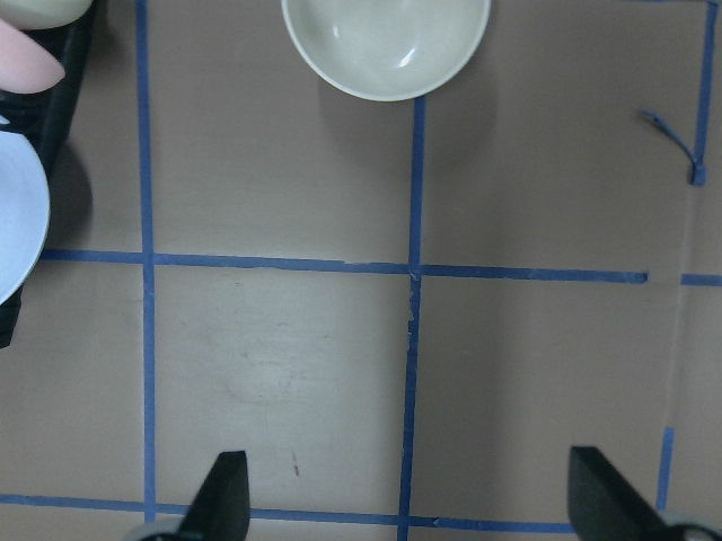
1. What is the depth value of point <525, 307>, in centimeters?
around 46.8 cm
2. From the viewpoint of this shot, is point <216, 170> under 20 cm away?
no
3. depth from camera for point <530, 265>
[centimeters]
around 46.3 cm
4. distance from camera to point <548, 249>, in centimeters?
around 46.2 cm
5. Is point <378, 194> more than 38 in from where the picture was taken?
no
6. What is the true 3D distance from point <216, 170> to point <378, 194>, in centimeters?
around 14.3 cm
